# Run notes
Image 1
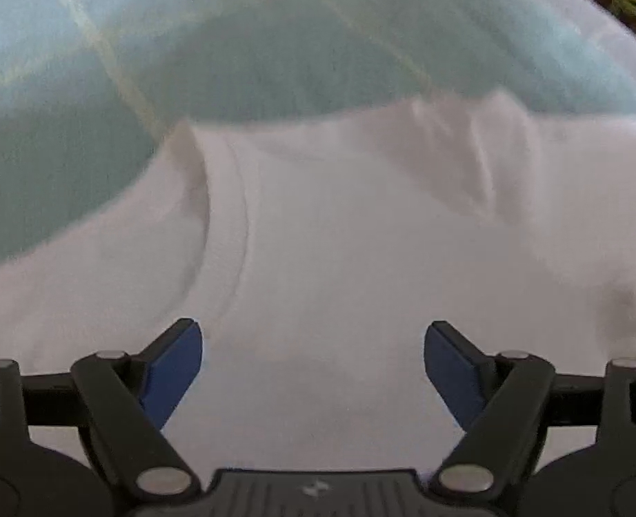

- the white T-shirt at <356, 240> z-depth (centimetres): 20.3
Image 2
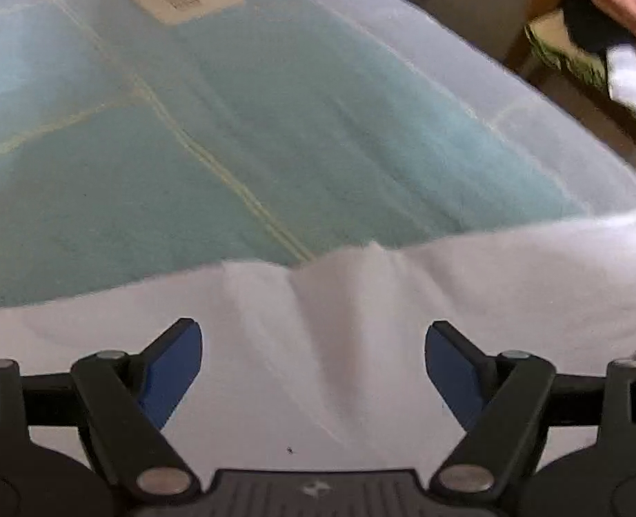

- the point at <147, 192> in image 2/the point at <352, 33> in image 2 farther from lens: point at <352, 33> in image 2
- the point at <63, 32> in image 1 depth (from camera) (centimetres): 24.4
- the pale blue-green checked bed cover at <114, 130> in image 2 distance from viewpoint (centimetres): 25.0
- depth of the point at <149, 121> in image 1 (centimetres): 22.3
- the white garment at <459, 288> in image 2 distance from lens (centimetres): 24.3
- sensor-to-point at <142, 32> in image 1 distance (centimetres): 25.3
